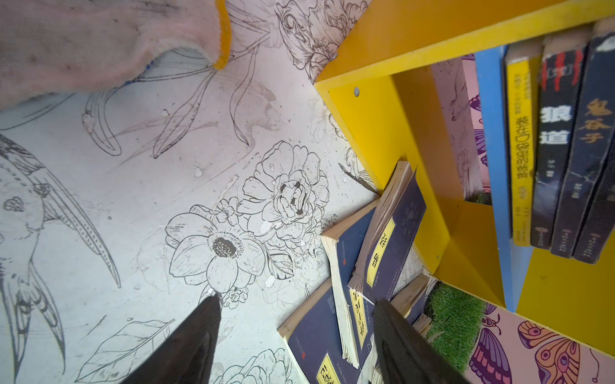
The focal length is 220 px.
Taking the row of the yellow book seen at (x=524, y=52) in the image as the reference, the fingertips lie below it.
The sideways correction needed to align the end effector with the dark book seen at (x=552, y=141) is 157 mm to the right.
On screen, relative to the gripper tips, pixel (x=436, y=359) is lower.
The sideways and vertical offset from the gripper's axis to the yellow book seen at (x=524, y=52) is 119 mm to the right and 96 mm up.
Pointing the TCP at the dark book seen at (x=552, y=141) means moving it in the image up.
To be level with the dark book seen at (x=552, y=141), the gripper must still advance 68 mm.
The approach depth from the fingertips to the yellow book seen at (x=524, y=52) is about 69 mm.
